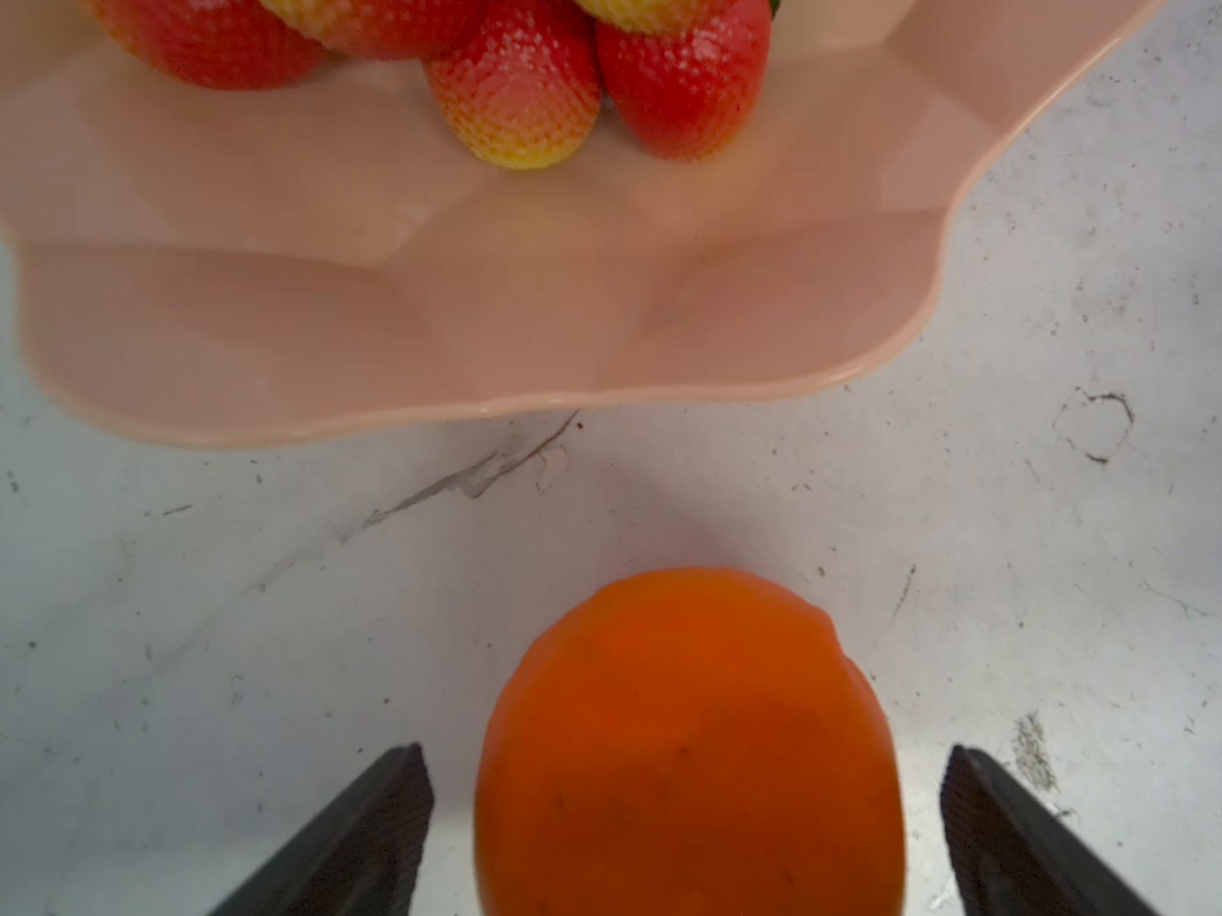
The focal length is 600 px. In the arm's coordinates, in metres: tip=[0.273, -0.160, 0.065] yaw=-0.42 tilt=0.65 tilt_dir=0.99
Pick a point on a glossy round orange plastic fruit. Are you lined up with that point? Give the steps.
Glossy round orange plastic fruit: at (690, 805)
Where the gripper would land if it went straight down: (689, 791)
Gap right in the image ≈ -0.003 m
Gap up in the image ≈ 0.003 m
Image right, in the arm's axes = (cos(yaw), sin(yaw)) = (cos(-0.42), sin(-0.42)) = (0.913, -0.408)
Image up, in the arm's axes = (-sin(yaw), cos(yaw)) = (0.408, 0.913)
Move = gap right * image right + gap up * image up = -0.003 * (0.913, -0.408) + 0.003 * (0.408, 0.913) = (-0.002, 0.004) m
Goal = tip + move = (0.273, -0.160) + (-0.002, 0.004) = (0.271, -0.156) m
Distance to move = sqrt((-0.002)^2 + 0.004^2) = 0.004 m
Lined up (within 0.02 m)? 0.004 < 0.02, so yes
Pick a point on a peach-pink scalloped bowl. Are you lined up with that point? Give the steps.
Peach-pink scalloped bowl: at (456, 328)
Where the gripper would land if it went straight down: (689, 791)
Gap right in the image ≈ -0.042 m
Gap up in the image ≈ 0.072 m
Image right, in the arm's axes = (cos(yaw), sin(yaw)) = (cos(-0.42), sin(-0.42)) = (0.913, -0.408)
Image up, in the arm's axes = (-sin(yaw), cos(yaw)) = (0.408, 0.913)
Move = gap right * image right + gap up * image up = -0.042 * (0.913, -0.408) + 0.072 * (0.408, 0.913) = (-0.009, 0.083) m
Goal = tip + move = (0.273, -0.160) + (-0.009, 0.083) = (0.264, -0.077) m
Distance to move = sqrt((-0.009)^2 + 0.083^2) = 0.083 m
Lined up (within 0.02 m)? 0.083 >= 0.02, so no
